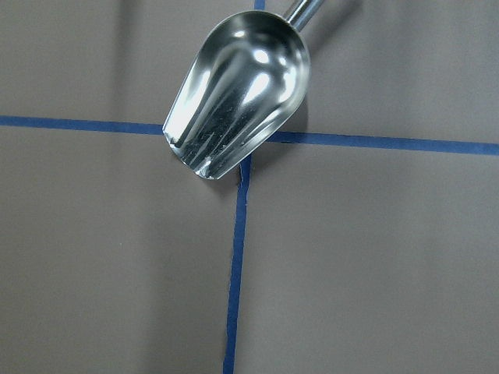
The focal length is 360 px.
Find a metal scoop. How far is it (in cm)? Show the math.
Pixel: (242, 93)
Edge pixels: (200, 176), (280, 17)
Apparent size = sqrt((280 - 200)**2 + (176 - 17)**2) = 178 px
Actual size ~ 14.9 cm
Depth = focal length * actual size / apparent size = 360 * 14.9 / 178 = 30.1 cm
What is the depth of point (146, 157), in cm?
34.4
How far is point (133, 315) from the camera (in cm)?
33.8
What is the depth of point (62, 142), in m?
0.354
